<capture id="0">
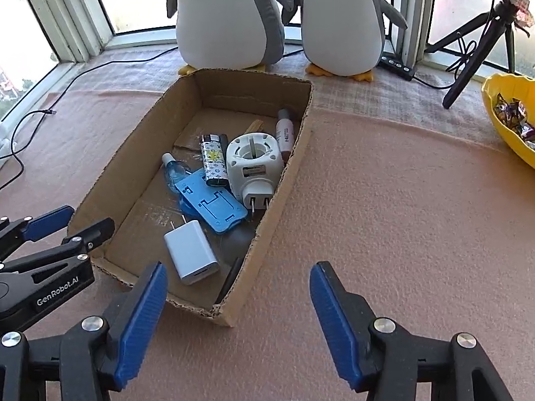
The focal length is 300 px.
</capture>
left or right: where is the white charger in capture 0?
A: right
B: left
B
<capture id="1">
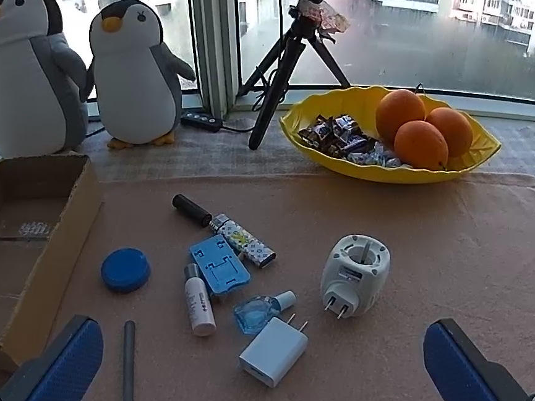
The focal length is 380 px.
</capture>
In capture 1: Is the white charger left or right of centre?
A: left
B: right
B
